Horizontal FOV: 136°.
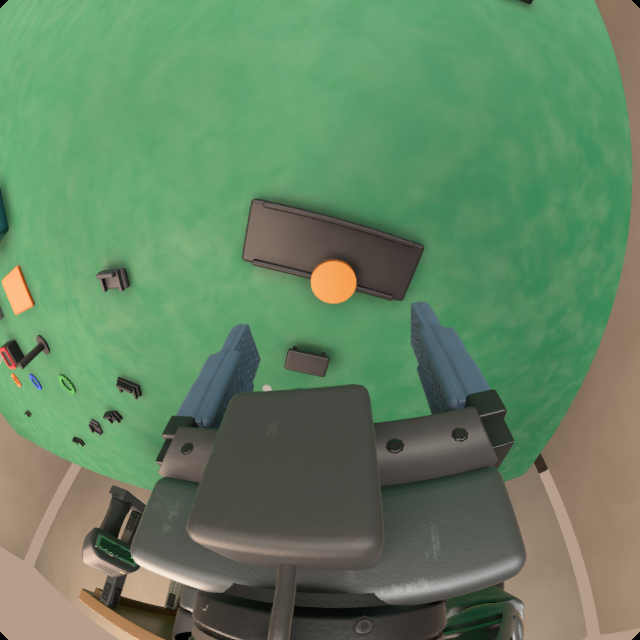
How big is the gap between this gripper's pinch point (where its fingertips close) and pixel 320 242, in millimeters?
102

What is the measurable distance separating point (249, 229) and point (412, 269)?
0.151 meters

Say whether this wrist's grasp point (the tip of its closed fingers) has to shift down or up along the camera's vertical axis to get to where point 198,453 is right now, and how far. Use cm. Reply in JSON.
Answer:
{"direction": "down", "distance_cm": 3.2}

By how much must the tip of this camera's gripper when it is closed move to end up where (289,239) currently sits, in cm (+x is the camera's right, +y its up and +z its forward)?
(-3.3, 7.8, 6.9)

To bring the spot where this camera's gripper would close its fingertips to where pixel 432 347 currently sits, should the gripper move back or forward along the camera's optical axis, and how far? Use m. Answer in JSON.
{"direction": "back", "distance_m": 0.049}

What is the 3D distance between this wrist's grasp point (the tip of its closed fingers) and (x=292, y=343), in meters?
0.139

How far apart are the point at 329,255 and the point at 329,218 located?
0.034m

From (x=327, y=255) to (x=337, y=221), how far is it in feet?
0.108

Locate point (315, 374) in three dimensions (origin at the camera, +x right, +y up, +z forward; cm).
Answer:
(-0.5, -5.9, 28.6)

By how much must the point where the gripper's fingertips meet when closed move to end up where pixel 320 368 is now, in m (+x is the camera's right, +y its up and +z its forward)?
(-0.006, -0.044, 0.127)

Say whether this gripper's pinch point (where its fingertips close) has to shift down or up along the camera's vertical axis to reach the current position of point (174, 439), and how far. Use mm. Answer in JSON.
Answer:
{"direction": "down", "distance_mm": 31}

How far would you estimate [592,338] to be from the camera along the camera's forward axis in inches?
10.59

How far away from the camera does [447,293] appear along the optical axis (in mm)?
252

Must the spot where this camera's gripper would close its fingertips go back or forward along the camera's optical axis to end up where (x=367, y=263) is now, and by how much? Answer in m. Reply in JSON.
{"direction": "forward", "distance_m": 0.076}

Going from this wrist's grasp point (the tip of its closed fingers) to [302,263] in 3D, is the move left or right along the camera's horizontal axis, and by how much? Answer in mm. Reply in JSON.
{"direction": "left", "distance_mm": 22}

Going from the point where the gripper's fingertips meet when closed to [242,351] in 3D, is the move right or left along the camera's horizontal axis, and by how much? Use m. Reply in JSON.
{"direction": "left", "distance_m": 0.049}

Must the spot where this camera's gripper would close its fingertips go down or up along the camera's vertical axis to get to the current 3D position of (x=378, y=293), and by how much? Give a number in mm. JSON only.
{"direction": "up", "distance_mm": 32}

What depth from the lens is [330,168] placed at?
0.201 meters

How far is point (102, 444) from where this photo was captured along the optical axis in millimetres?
498

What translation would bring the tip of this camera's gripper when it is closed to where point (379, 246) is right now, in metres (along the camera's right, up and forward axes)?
(0.046, 0.072, 0.068)
